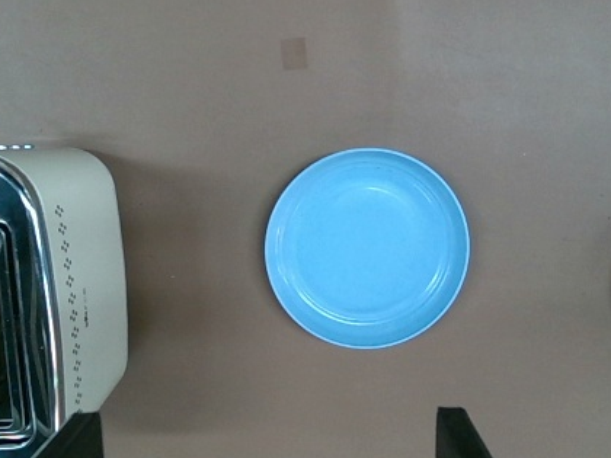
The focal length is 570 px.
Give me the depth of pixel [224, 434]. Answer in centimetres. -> 59.6 cm.
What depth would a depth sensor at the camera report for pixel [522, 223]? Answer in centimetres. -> 56.6 cm.
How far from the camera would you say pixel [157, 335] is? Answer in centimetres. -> 57.6 cm.
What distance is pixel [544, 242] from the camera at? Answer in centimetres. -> 57.1 cm.
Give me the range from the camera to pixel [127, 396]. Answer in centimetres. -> 58.6 cm.
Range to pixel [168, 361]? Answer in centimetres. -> 58.0 cm.
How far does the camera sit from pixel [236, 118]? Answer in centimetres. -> 54.2 cm.
